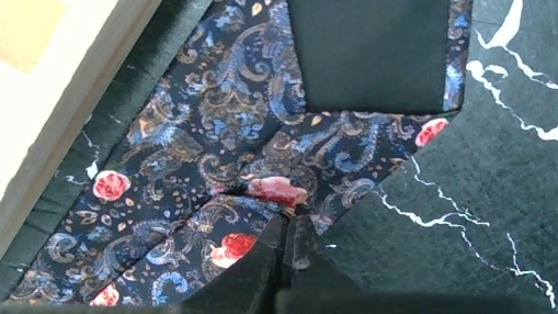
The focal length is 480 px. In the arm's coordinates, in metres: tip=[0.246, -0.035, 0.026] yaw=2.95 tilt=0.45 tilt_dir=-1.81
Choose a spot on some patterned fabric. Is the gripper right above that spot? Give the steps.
Patterned fabric: pixel (226, 157)
Spot straight below the gripper: (288, 207)
Error right in the picture: about -0.019 m
Error up in the picture: about 0.020 m
Picture right, in the arm's axes = (cos(yaw), sin(yaw)) = (cos(2.95), sin(2.95)) = (-0.982, 0.190)
Picture up, in the arm's axes = (-sin(yaw), cos(yaw)) = (-0.190, -0.982)
Move = error right * picture right + error up * picture up = -0.019 * (-0.982, 0.190) + 0.020 * (-0.190, -0.982) = (0.015, -0.023) m
Goal = tip + move = (0.246, -0.035) + (0.015, -0.023) = (0.261, -0.058) m
Distance to move = sqrt(0.015^2 + (-0.023)^2) = 0.027 m
Lined up (within 0.02 m)? 0.027 >= 0.02, so no
